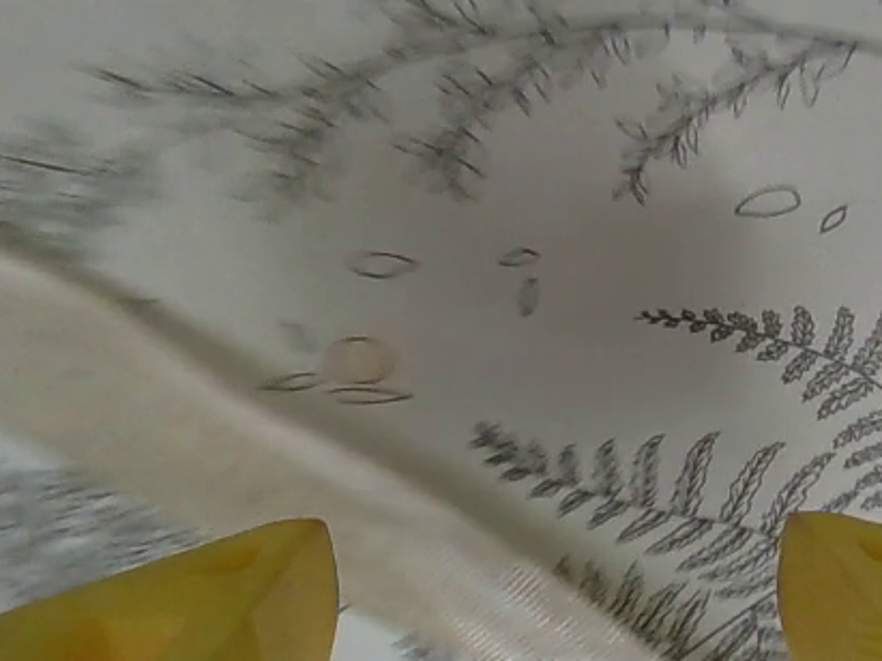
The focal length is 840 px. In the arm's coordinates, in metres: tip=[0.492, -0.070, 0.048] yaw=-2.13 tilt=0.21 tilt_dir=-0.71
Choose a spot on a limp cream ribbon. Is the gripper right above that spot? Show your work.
Limp cream ribbon: at (136, 389)
Spot straight below the gripper: (550, 445)
Error right in the image ≈ -0.056 m
Error up in the image ≈ 0.011 m
Image right, in the arm's axes = (cos(yaw), sin(yaw)) = (cos(-2.13), sin(-2.13)) = (-0.531, -0.848)
Image up, in the arm's axes = (-sin(yaw), cos(yaw)) = (0.848, -0.531)
Move = error right × image right + error up × image up = -0.056 × (-0.531, -0.848) + 0.011 × (0.848, -0.531) = (0.039, 0.042) m
Goal = tip + move = (0.492, -0.070) + (0.039, 0.042) = (0.531, -0.028) m
Distance to move = √(0.039² + 0.042²) = 0.057 m
Lined up (within 0.02 m)? 0.057 ≥ 0.02, so no
